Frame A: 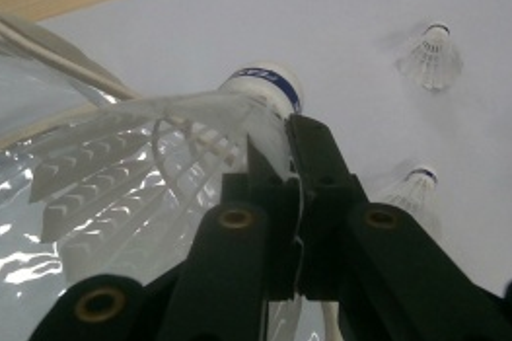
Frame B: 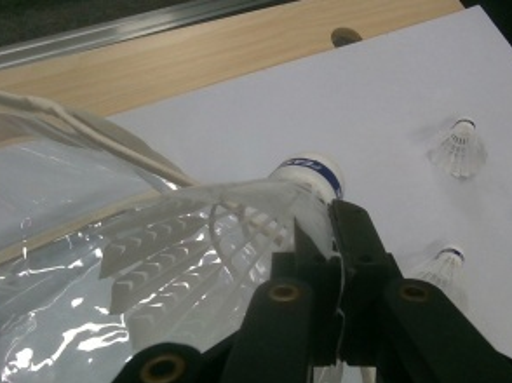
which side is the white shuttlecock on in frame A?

Right

